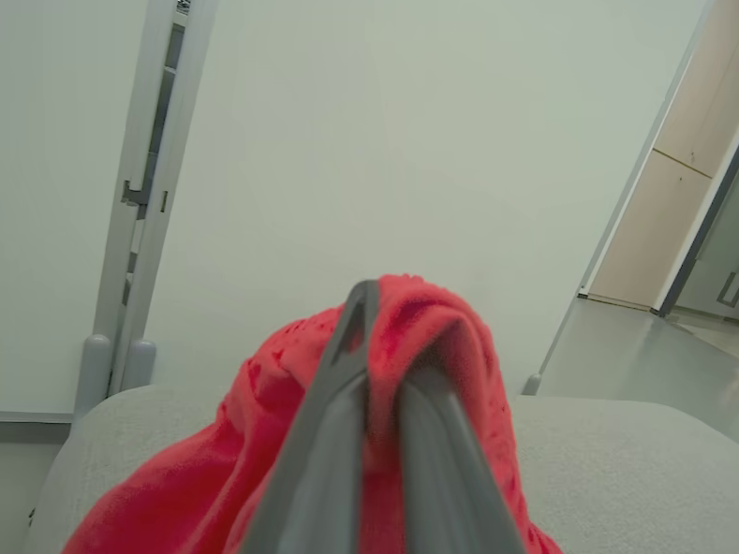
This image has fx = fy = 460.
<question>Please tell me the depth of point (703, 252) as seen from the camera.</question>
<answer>about 377.8 cm</answer>
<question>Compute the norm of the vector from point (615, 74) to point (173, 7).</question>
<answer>about 85.7 cm</answer>
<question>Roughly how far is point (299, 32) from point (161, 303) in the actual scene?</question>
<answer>about 49.4 cm</answer>
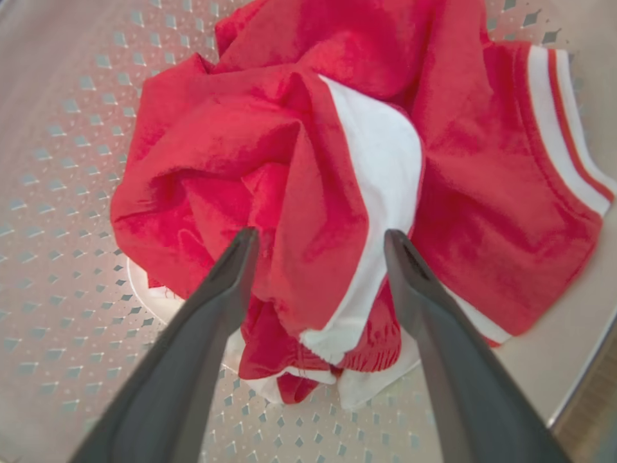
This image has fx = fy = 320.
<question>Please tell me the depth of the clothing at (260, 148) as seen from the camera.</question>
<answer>about 12.1 cm</answer>
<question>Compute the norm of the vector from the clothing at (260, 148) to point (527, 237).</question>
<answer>about 11.5 cm</answer>
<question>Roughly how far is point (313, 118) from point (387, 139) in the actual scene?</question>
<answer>about 3.0 cm</answer>
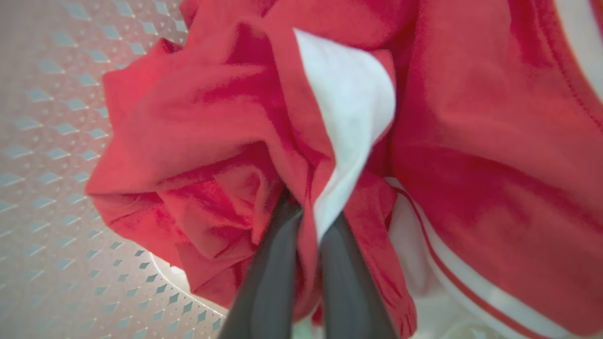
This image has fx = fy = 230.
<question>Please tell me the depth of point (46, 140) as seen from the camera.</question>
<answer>about 9.1 cm</answer>
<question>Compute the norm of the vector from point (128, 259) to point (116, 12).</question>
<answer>about 14.0 cm</answer>
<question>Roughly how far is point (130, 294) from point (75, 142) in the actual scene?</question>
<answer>about 10.0 cm</answer>
